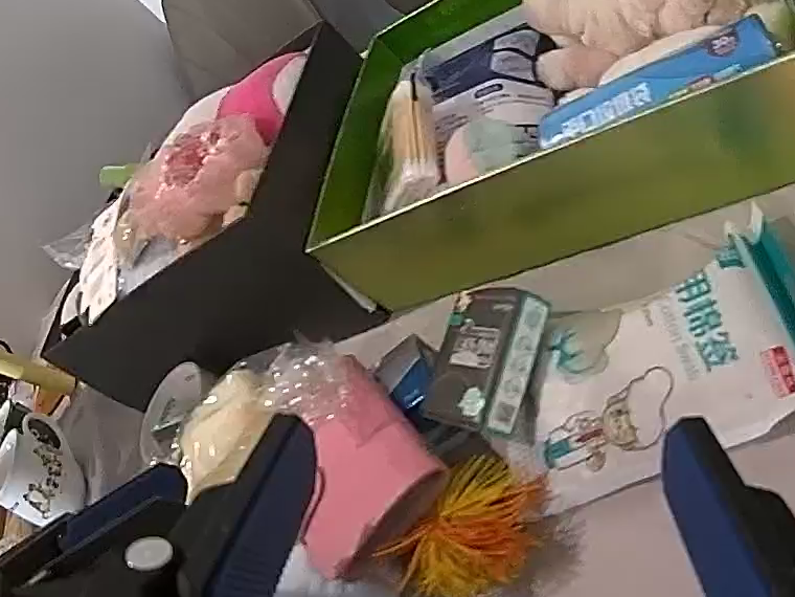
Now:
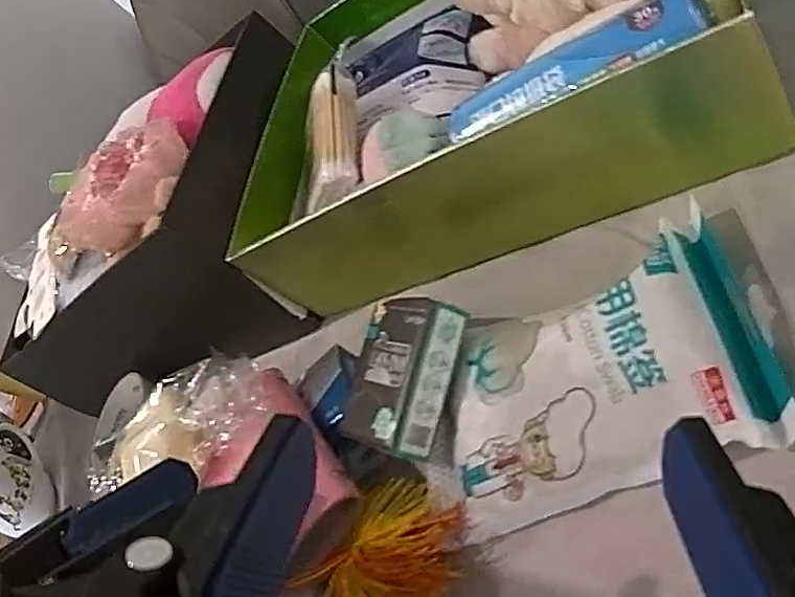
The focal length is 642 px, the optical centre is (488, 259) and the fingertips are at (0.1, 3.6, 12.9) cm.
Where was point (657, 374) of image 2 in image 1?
[730, 353]
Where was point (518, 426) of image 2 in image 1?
[601, 403]
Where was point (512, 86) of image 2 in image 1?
[599, 100]
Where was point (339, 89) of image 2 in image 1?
[419, 96]
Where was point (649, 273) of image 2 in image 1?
[721, 267]
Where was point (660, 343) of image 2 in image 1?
[733, 326]
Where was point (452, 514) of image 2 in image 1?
[534, 486]
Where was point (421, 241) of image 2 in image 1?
[492, 241]
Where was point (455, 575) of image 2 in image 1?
[535, 544]
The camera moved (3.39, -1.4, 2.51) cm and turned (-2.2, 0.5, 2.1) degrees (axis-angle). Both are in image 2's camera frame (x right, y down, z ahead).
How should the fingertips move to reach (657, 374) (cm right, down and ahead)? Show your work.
Match in image 1: (730, 353)
Lens distortion: too large to triangulate
Estimated depth ≈ 20.1 cm
Right of the camera ≈ 5.5 cm
Down from the camera ≈ 3.7 cm
From the fingertips = (right, down, depth) - fingertips = (5.5, 3.7, 20.1) - (0.1, 3.6, 12.9) = (5.4, 0.1, 7.2) cm
If I closed now, would that point be between the fingertips? no
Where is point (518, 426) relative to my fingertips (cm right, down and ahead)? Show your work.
Match in image 1: (601, 403)
Lens distortion: small
With the camera's turn undone = (601, 403) rotated by (2.2, -0.5, -2.1) degrees = (599, 373)
Parallax in x = 599 - 518 = 81 px
Pixels from centre = 599 - 488 = 111 px
Depth = (focal length · move right - pixels from centre · move ahead) / parallax = (642 · 3.39 - 111 · 2.51) / 81 = (2176.38 - 278.61) / 81 = 1897.77 / 81 = 23.4 cm
Right of the camera ≈ 1.1 cm
Down from the camera ≈ 6.3 cm
From the fingertips = (right, down, depth) - fingertips = (1.1, 6.3, 23.4) - (0.1, 3.6, 12.9) = (1.0, 2.7, 10.5) cm
If I closed now, would that point be between the fingertips? no
